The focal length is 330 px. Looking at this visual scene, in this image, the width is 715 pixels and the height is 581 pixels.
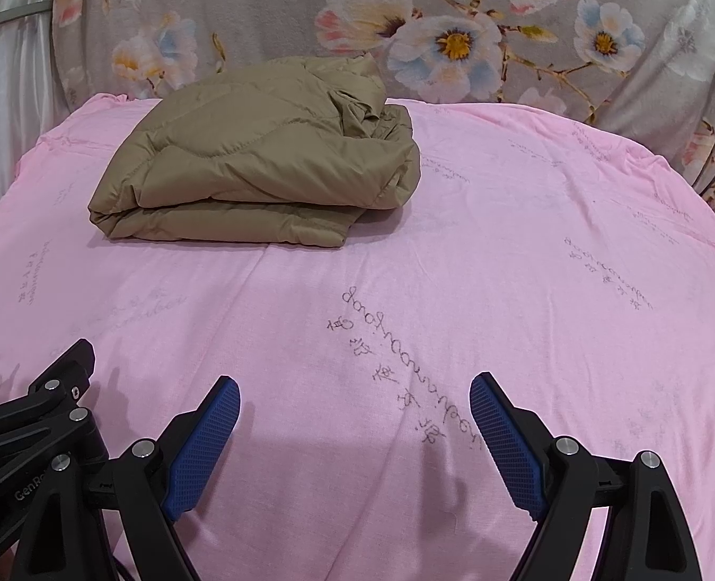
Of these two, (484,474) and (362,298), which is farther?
(362,298)

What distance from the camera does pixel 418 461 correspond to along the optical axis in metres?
0.12

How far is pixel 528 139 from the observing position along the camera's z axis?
479 millimetres

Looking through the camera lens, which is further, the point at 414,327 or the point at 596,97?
the point at 596,97

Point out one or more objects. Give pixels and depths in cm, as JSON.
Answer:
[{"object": "grey floral fabric", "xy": [407, 22], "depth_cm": 44.0}]

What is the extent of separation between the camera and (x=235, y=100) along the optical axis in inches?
8.89

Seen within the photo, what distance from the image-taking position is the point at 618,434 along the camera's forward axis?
0.411ft

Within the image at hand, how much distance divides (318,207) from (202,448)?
0.18m

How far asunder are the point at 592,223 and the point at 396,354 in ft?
0.94

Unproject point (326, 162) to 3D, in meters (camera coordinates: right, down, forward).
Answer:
(-0.020, -0.082, 0.198)

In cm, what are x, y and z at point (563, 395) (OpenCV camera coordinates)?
(11.2, 5.7, 14.7)

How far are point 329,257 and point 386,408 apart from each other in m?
0.12

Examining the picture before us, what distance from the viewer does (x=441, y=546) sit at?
0.10 metres

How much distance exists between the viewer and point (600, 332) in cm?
17.9

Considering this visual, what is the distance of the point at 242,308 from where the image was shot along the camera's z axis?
18.6 cm

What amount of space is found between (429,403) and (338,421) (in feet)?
0.14

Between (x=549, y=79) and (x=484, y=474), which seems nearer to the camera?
(x=484, y=474)

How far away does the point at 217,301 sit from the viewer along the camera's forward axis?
0.19 meters
